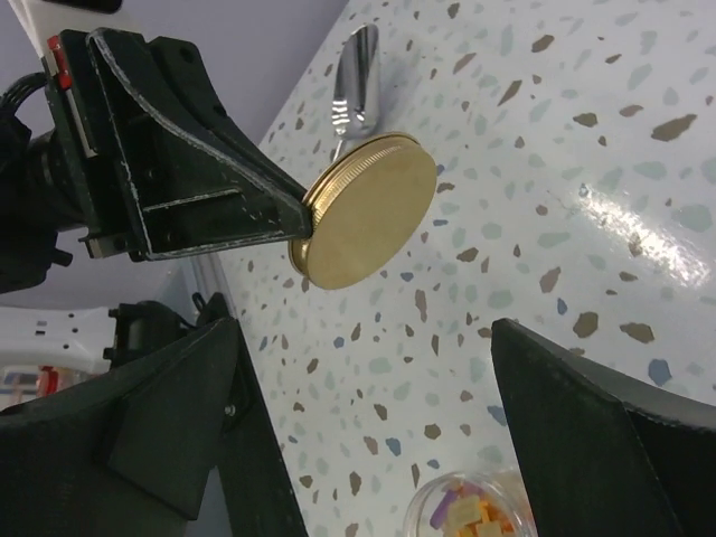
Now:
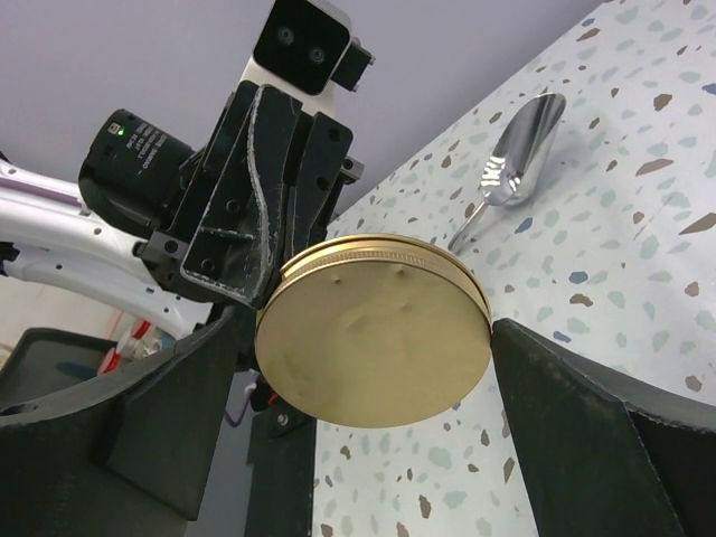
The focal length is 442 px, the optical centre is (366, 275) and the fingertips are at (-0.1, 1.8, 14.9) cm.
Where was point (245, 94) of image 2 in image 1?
[77, 50]
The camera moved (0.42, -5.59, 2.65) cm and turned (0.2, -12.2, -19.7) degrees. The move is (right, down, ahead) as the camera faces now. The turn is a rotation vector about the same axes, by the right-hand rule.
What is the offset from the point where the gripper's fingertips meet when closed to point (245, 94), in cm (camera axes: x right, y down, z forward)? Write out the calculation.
Match in image 1: (77, 50)
Lens distortion: small
Without the rotation = (77, 50) rotated by (-0.2, 12.2, 19.7) degrees = (276, 10)
Disparity in y = 10 - 94 = -84 px
Pixels from centre = 10 - 275 = -265 px
Depth = (focal length · move down - pixels from centre · move ahead) / disparity = (442 · (-5.59) - (-265) · 2.65) / (-84) = (-2470.78 - (-702.25)) / (-84) = -1768.53 / (-84) = 21.1 cm
Right of the camera = (x - centre x) · depth / focal length = (245 - 366) · 21.1 / 442 = -5.8 cm
Down from the camera = (y - centre y) · depth / focal length = (94 - 275) · 21.1 / 442 = -8.6 cm
Offset = (right, down, depth) - fingertips = (-5.8, -8.6, 21.1) - (-0.1, 1.8, 14.9) = (-5.7, -10.4, 6.2) cm
Would the fingertips close on that exact spot? no
